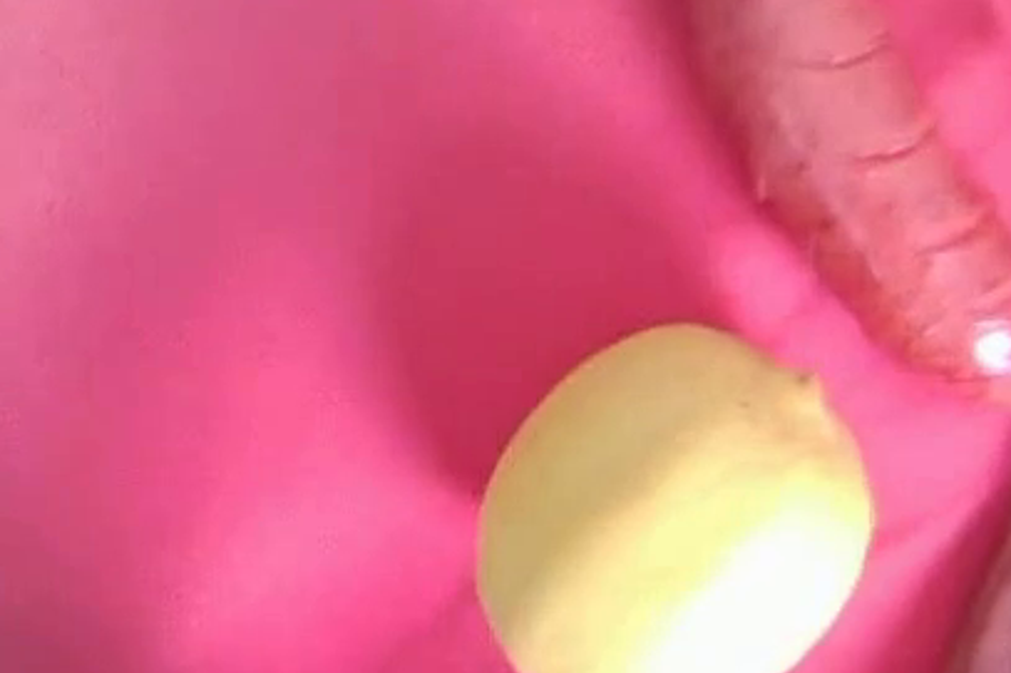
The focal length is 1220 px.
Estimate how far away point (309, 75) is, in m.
0.23
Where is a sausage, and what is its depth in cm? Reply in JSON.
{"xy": [803, 65], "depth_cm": 18.7}
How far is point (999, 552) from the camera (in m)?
0.21
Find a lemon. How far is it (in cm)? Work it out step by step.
Position in the image: (676, 510)
Edge pixels: (498, 639), (835, 419)
Size in pixels = sqrt((835 - 498)^2 + (639 - 419)^2) = 402 px
True size: about 6.2 cm
Depth = focal length * true size / size in pixels = 1220 * 6.2 / 402 = 18.8 cm
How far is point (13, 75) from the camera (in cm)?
23.6
